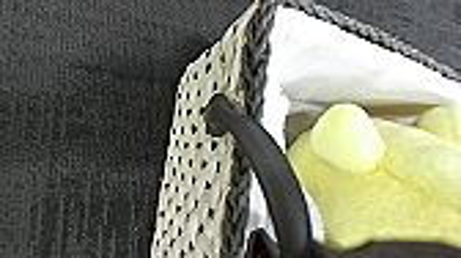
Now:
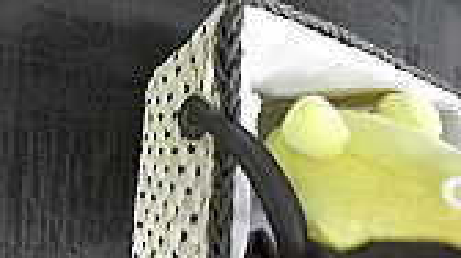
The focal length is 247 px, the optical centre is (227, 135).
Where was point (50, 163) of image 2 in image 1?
[81, 237]
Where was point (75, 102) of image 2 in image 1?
[111, 165]
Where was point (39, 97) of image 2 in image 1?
[73, 161]
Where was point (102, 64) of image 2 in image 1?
[142, 119]
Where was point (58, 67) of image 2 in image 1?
[95, 126]
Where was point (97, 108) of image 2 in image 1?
[135, 169]
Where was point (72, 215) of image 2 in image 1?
out of view
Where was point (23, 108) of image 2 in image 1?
[55, 175]
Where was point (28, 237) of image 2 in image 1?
out of view
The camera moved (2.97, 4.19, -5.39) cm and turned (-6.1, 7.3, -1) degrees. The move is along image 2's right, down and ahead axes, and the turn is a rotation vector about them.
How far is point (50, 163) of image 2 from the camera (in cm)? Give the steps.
In image 1: (81, 237)
Lens distortion: small
Without the rotation = (81, 237) rotated by (6.1, -7.3, 1) degrees = (40, 212)
Disparity in y = 212 - 163 = 49 px
Pixels from centre = 212 - 135 = 77 px
Depth = (focal length × move down - pixels from centre × move ahead) / disparity = (247 × 4.19 - 77 × (-5.39)) / 49 = (1034.93 - (-415.03)) / 49 = 1449.96 / 49 = 29.6 cm
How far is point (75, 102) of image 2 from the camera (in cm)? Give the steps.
In image 1: (111, 165)
Lens distortion: small
Without the rotation = (111, 165) rotated by (6.1, -7.3, 1) degrees = (71, 137)
Disparity in y = 137 - 102 = 35 px
Pixels from centre = 137 - 135 = 2 px
Depth = (focal length × move down - pixels from centre × move ahead) / disparity = (247 × 4.19 - 2 × (-5.39)) / 35 = (1034.93 - (-10.78)) / 35 = 1045.71 / 35 = 29.9 cm
